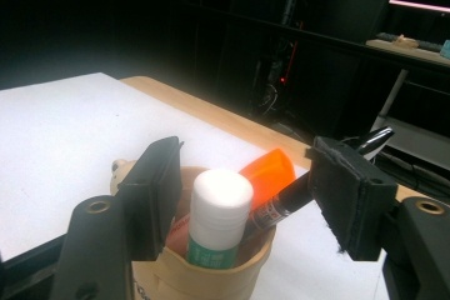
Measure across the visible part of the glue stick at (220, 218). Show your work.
Real size ~ 2.2 cm
Opposite edges: (192, 214), (244, 223)
Size in the image = sqrt((244 - 192)**2 + (223 - 214)**2) = 53 px
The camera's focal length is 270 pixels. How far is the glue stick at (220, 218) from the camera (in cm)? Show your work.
Distance from the camera = focal length * real size / size in the image = 270 * 2.2 / 53 = 11.2 cm
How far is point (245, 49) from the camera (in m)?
1.444
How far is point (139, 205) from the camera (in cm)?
7.4
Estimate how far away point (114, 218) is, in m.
0.065
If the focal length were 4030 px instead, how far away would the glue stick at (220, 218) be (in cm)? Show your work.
Distance from the camera = focal length * real size / size in the image = 4030 * 2.2 / 53 = 167.3 cm
